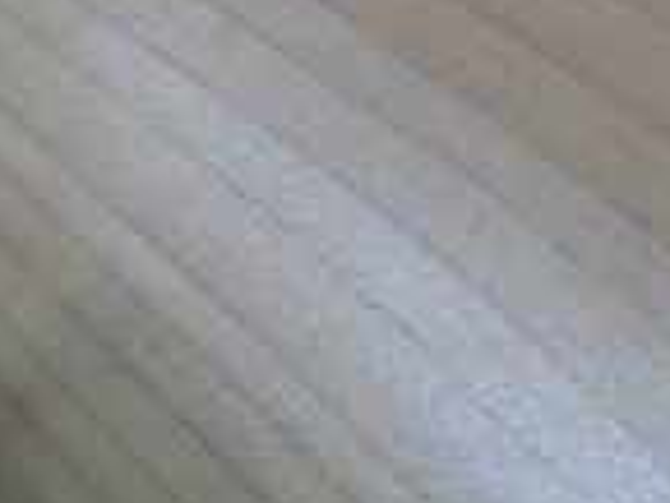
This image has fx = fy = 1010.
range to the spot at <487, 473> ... 0.096 m
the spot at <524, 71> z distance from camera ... 0.113 m
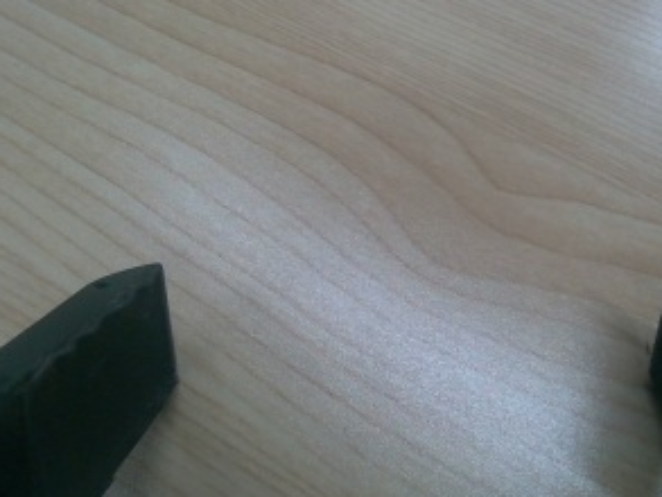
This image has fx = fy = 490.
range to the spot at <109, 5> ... 0.151 m
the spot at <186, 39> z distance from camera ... 0.143 m
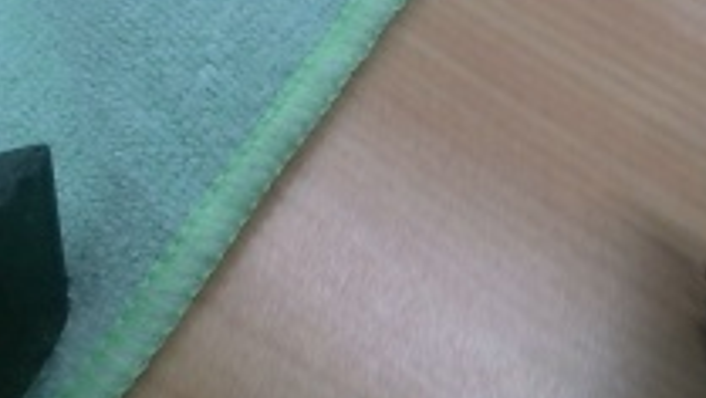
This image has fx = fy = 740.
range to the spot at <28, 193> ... 0.077 m
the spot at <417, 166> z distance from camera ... 0.109 m
